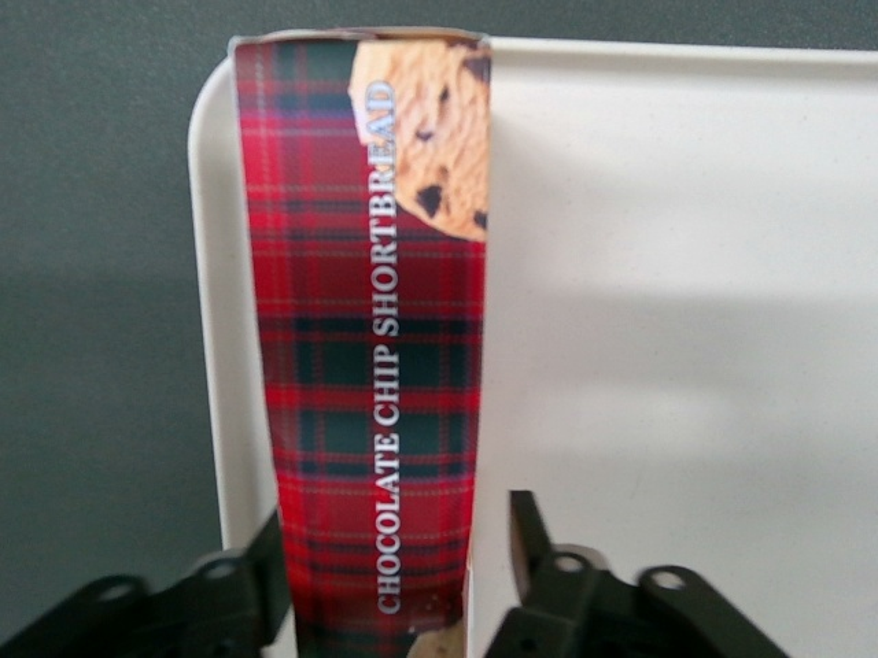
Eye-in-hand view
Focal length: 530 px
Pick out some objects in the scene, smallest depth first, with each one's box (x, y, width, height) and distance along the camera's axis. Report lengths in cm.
red tartan shortbread box: [232, 29, 259, 629], 8.6 cm
white plastic tray: [189, 38, 689, 620], 18.3 cm

